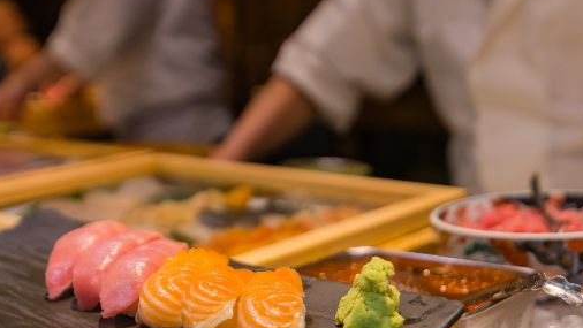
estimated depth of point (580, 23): 775 mm
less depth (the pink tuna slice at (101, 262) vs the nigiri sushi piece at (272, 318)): the nigiri sushi piece
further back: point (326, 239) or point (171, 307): point (326, 239)
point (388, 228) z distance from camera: 700 mm
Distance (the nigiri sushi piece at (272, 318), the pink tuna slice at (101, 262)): 110 mm
